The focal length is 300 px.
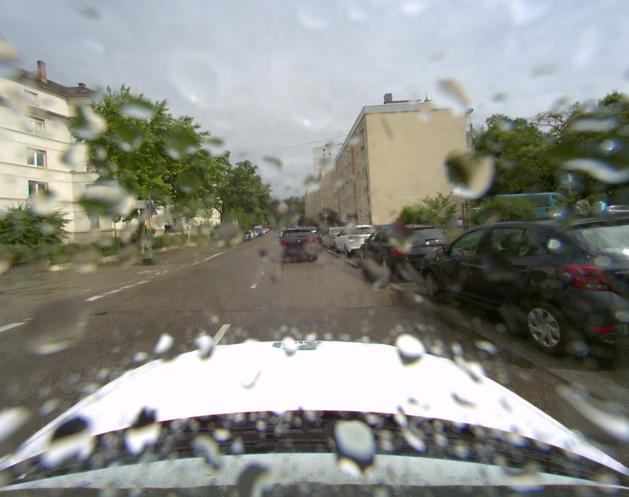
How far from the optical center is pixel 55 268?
506 inches

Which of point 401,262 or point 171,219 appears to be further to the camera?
point 171,219

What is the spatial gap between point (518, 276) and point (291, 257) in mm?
9715

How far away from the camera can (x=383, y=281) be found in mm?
8333

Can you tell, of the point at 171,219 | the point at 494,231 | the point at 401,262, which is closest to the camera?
the point at 494,231

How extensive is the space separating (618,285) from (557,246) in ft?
1.96

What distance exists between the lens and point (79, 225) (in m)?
29.4

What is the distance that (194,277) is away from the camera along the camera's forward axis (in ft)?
32.4

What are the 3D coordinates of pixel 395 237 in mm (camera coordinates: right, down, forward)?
(2162, -330, 8418)

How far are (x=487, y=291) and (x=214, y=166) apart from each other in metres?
19.2

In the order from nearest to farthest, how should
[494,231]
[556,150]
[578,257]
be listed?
[578,257] < [494,231] < [556,150]

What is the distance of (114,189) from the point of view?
53.3 ft

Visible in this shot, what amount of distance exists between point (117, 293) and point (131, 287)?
0.74 meters

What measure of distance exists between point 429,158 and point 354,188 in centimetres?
1325

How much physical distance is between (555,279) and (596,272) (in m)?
0.34

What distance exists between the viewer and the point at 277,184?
55.6m

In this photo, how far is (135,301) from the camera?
6.50 metres

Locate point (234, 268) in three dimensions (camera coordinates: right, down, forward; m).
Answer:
(-3.23, 0.79, 12.00)

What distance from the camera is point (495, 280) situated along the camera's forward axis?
438cm

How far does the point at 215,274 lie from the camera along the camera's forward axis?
1038 cm

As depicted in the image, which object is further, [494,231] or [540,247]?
[494,231]

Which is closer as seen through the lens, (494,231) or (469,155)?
(494,231)

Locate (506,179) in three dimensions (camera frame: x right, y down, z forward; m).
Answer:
(6.58, -2.38, 10.83)
